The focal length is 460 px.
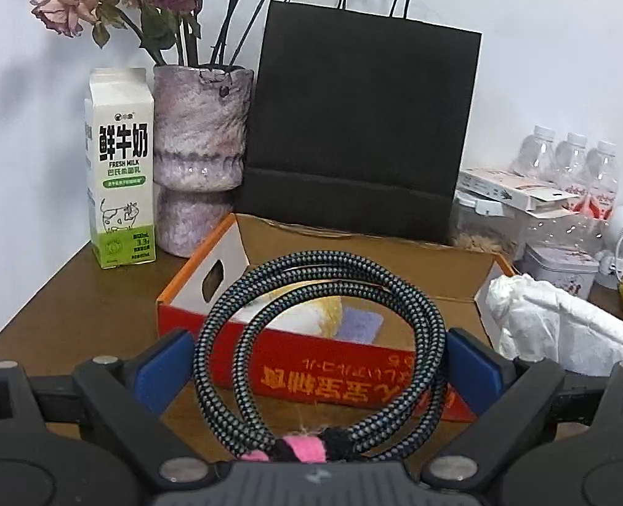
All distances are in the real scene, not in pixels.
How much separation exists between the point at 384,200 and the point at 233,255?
0.189 metres

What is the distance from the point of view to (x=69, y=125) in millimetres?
616

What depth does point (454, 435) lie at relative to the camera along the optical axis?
1.089 feet

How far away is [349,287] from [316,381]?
7.86 inches

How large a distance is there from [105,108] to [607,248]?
745 millimetres

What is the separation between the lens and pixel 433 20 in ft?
1.835

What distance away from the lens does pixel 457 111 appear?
49.4 cm

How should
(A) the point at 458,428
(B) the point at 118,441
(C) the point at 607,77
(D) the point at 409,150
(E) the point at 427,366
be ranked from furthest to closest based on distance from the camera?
(C) the point at 607,77 > (D) the point at 409,150 > (A) the point at 458,428 > (E) the point at 427,366 > (B) the point at 118,441

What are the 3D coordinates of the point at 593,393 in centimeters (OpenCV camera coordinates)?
(6.3, 3.3, 8.5)

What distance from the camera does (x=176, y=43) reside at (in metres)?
0.465

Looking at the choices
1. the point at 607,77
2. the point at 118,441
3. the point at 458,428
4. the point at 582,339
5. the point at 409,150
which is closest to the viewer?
the point at 118,441

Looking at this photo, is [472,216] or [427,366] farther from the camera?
[472,216]

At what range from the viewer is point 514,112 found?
60.8 centimetres

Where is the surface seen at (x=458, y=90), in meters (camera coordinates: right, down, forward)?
(0.168, -0.185, 0.484)

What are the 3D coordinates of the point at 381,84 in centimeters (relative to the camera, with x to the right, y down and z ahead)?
(7.9, -19.1, 49.3)

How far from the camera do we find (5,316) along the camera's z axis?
0.757 m

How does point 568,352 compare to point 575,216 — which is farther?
point 575,216

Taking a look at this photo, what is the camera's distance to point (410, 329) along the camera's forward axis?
48.6 centimetres

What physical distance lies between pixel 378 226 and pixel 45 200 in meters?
0.533

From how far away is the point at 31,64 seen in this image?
1.888 feet

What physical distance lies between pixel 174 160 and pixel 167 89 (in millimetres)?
84

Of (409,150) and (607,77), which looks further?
(607,77)

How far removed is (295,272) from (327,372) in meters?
0.188
